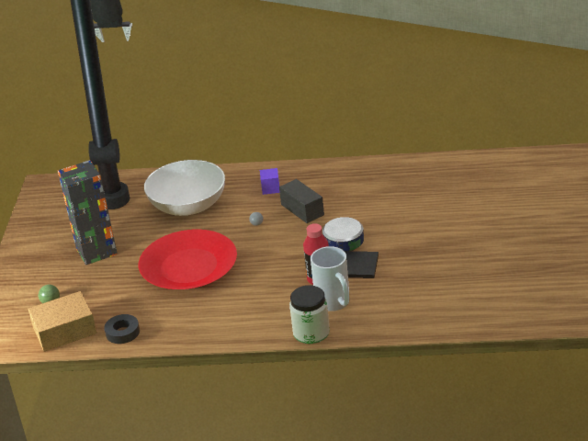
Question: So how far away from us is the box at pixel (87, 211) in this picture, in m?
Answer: 2.63 m

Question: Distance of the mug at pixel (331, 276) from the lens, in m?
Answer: 2.44 m

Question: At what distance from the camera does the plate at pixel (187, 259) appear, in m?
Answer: 2.67 m

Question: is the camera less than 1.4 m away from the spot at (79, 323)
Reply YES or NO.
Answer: NO

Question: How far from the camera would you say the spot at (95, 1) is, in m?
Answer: 2.95 m

